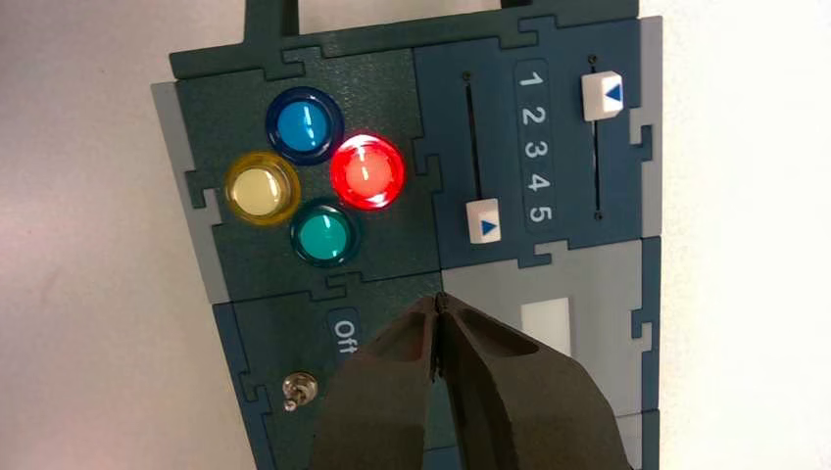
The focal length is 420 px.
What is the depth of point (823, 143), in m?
0.290
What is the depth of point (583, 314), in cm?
21.2
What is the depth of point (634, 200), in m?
0.199
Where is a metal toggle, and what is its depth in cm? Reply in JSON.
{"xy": [298, 391], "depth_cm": 20.9}
